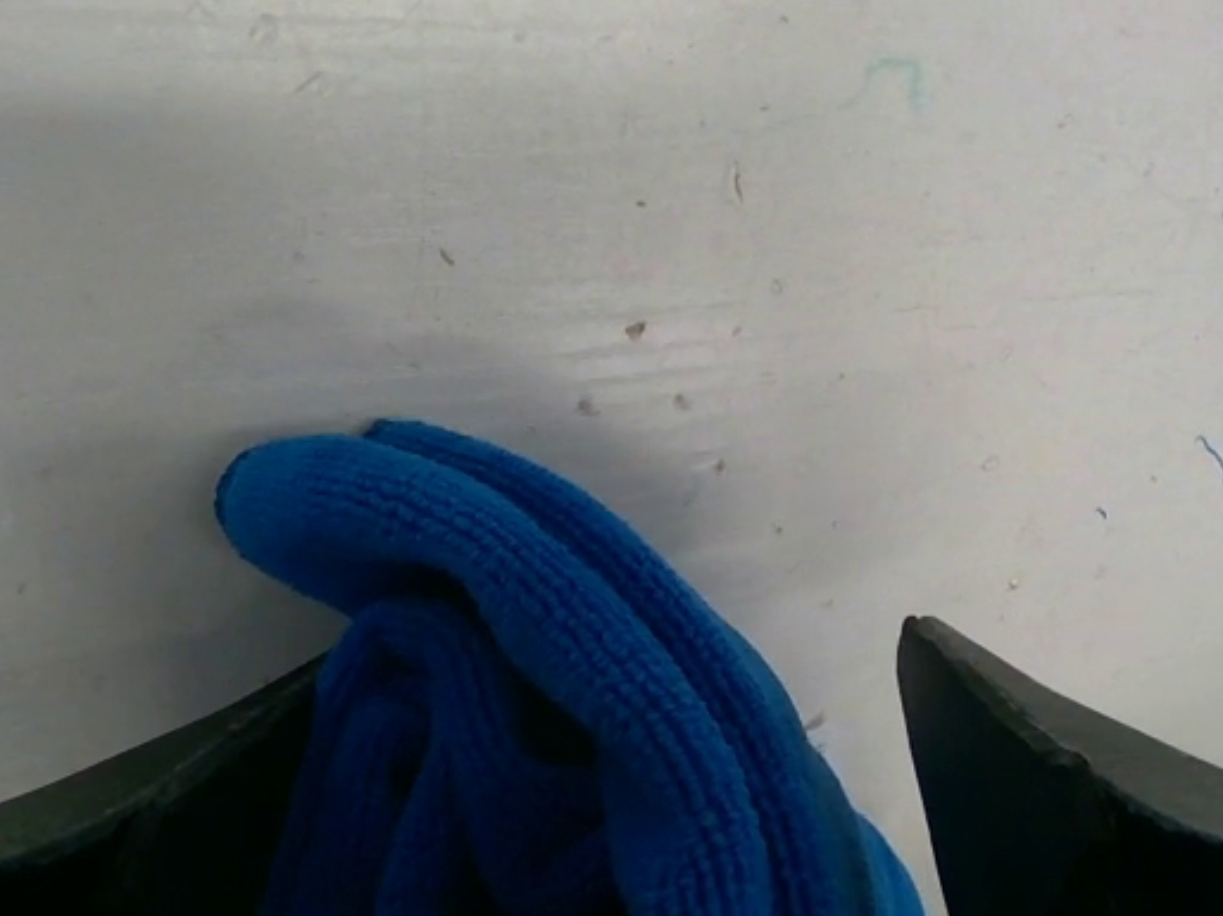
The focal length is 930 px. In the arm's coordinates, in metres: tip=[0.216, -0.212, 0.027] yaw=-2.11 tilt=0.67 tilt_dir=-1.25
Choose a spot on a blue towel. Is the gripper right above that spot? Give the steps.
Blue towel: at (569, 829)
Where the gripper would land: (601, 581)
Gap right in the picture ≈ -0.028 m
Gap up in the picture ≈ 0.000 m
Picture right, in the arm's axes = (cos(yaw), sin(yaw)) = (cos(-2.11), sin(-2.11)) = (-0.513, -0.858)
Picture up, in the arm's axes = (-sin(yaw), cos(yaw)) = (0.858, -0.513)
Move = gap right × picture right + gap up × picture up = -0.028 × (-0.513, -0.858) + 0.000 × (0.858, -0.513) = (0.014, 0.024) m
Goal = tip + move = (0.216, -0.212) + (0.014, 0.024) = (0.230, -0.188) m
Length of the move = √(0.014² + 0.024²) = 0.028 m
Lined up (within 0.02 m)? 0.028 ≥ 0.02, so no
